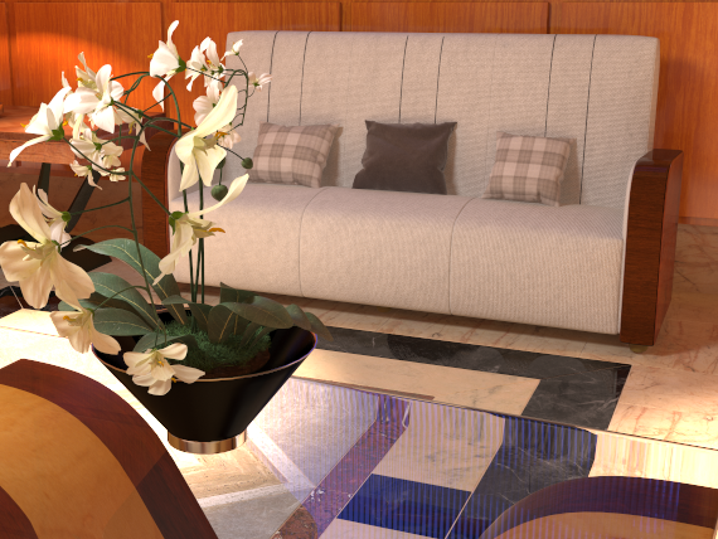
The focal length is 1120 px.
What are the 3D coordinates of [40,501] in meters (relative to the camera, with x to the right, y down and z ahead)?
(-0.43, 0.31, 1.48)

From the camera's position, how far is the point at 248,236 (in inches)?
153

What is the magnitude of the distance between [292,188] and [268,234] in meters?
0.24

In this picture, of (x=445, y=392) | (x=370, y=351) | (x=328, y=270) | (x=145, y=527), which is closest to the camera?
(x=145, y=527)

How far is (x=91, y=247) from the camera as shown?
1.70 metres

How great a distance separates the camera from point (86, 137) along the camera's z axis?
146 cm

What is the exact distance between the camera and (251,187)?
4.06m

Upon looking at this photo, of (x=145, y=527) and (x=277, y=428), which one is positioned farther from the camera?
(x=277, y=428)

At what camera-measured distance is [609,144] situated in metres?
3.82

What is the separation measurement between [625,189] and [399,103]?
836 millimetres

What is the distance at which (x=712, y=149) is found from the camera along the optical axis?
13.2ft

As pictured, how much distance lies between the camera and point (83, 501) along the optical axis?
4.87 ft

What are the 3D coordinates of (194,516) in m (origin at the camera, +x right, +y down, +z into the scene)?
(-0.21, 0.32, 1.45)

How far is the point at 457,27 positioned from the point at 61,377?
2686mm

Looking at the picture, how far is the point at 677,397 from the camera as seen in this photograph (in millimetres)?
3218

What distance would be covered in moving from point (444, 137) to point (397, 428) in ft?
7.62

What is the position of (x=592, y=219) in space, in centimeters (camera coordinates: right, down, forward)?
(74, -16, 363)

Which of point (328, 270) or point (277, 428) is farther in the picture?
point (328, 270)

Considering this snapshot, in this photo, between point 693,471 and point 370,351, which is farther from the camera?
point 370,351

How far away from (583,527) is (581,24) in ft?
9.57

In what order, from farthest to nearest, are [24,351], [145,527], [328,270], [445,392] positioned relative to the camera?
[328,270]
[445,392]
[24,351]
[145,527]

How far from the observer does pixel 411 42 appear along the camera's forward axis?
13.2 feet

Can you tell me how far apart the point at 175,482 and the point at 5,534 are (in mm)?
250
